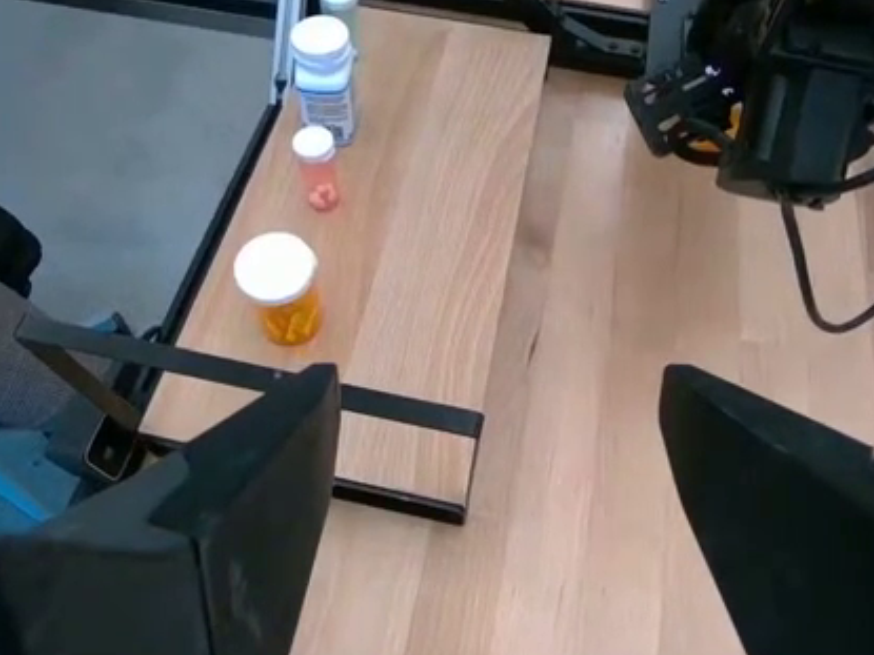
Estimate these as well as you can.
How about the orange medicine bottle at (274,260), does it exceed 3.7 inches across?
No
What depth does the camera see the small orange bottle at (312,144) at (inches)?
About 17.1 inches
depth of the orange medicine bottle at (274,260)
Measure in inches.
About 15.1 inches
